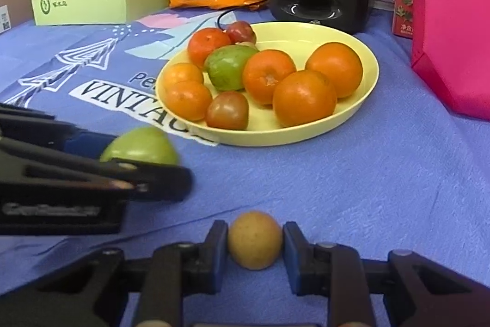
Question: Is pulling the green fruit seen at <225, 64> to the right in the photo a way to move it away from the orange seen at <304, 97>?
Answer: no

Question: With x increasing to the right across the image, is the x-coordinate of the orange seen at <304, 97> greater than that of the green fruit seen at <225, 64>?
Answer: yes

